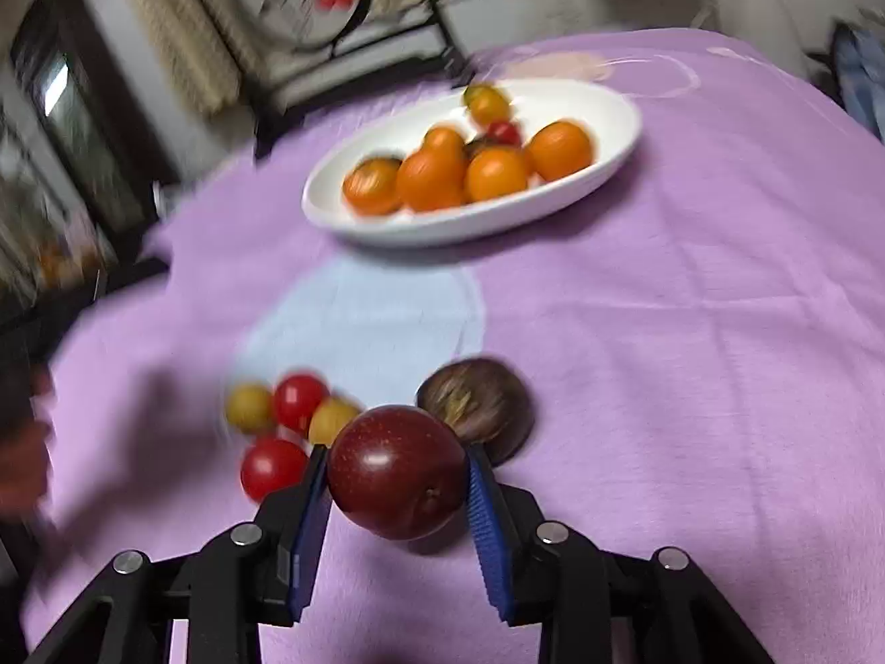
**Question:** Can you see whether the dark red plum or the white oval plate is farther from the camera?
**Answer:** Of the dark red plum and the white oval plate, the one sitting further away is the white oval plate.

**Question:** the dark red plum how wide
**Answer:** The physical width of the dark red plum comes out to 0.04m.

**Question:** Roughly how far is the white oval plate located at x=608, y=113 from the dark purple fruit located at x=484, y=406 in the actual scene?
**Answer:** The estimated distance from the dark purple fruit to the white oval plate is 0.25m.

